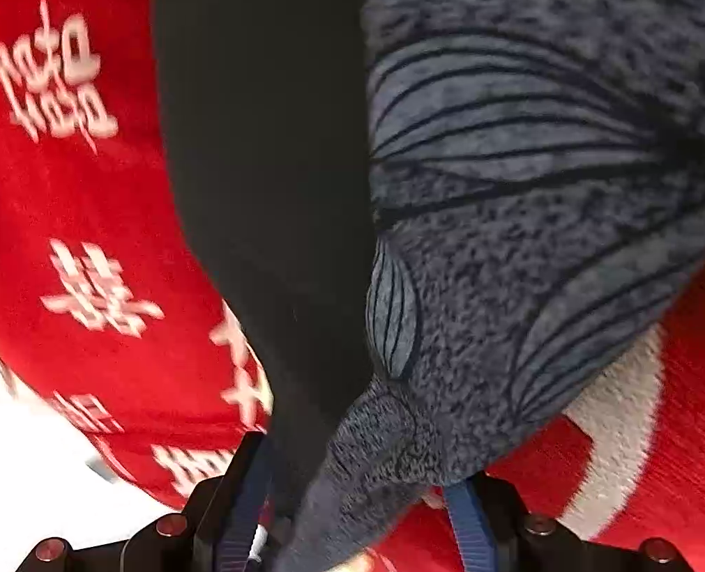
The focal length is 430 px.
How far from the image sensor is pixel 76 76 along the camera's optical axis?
31.9cm

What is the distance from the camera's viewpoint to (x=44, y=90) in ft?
1.062

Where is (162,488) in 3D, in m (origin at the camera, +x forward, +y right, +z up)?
(1.175, -0.617, -0.632)

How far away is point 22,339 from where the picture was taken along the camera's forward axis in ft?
1.959

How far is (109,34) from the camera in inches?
11.99

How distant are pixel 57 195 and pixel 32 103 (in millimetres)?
136

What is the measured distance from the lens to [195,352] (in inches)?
26.83

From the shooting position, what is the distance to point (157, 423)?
2.869 feet

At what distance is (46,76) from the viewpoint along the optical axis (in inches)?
12.17

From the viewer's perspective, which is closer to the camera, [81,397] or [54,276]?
[54,276]

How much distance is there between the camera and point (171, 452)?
104.8 cm

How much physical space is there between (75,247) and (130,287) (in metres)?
0.100

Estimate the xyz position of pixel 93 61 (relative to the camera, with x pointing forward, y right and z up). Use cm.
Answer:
(31.7, -24.3, 22.3)

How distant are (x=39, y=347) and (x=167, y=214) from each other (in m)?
0.412

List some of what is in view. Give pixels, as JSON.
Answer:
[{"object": "pants", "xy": [539, 152]}]

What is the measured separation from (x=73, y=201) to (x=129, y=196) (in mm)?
83
